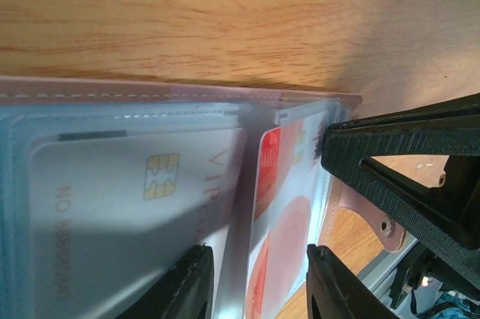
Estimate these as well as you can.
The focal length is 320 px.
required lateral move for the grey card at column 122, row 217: Left
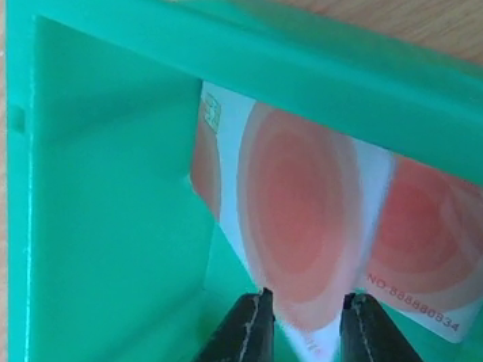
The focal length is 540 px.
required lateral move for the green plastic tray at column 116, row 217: Left
